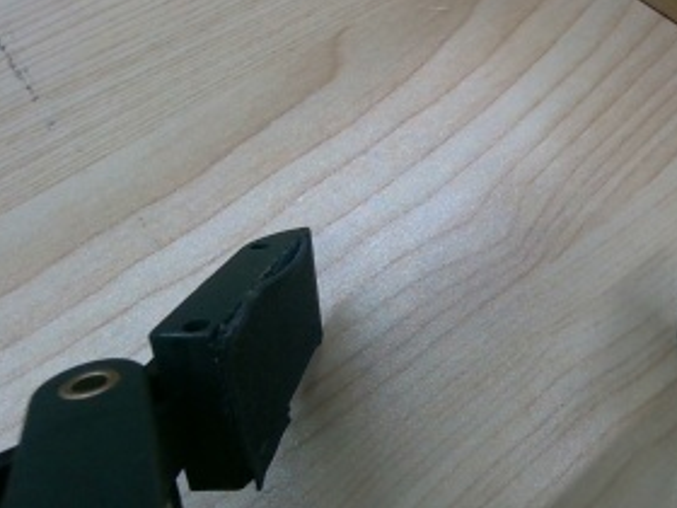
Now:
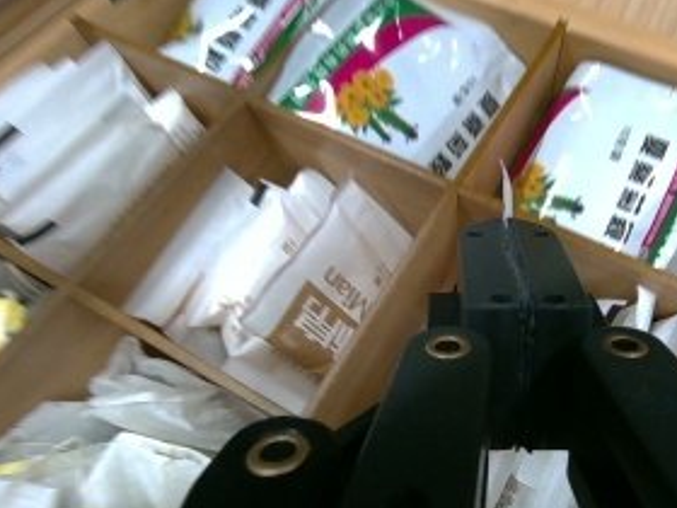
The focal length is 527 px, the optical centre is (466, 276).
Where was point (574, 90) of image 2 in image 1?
out of view
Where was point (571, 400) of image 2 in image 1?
on the gripper
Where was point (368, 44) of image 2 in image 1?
out of view
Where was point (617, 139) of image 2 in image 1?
out of view
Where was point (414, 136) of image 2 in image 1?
out of view
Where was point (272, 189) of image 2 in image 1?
out of view
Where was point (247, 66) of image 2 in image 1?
out of view
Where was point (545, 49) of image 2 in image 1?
out of view
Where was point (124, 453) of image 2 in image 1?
out of view
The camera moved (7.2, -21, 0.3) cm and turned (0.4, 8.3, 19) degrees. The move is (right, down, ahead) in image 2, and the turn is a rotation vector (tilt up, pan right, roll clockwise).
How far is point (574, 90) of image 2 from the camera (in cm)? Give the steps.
Same point in image 1: out of view, so can't triangulate
Depth ≈ 16.6 cm
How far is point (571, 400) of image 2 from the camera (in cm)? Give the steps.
Same point in image 1: it moves with the camera, so can't triangulate
Depth ≈ 8.3 cm
